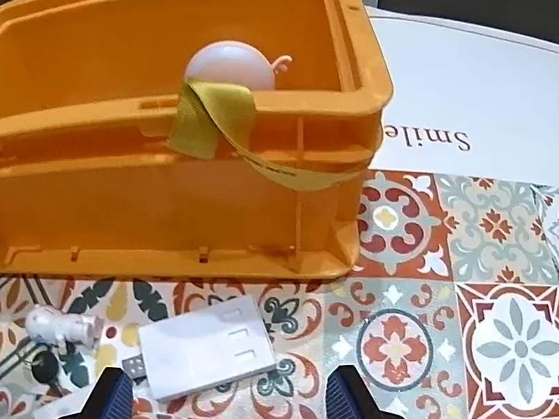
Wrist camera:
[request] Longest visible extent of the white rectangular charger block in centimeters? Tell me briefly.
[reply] 7.4 centimeters.
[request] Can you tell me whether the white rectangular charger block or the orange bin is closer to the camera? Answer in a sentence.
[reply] The white rectangular charger block is in front.
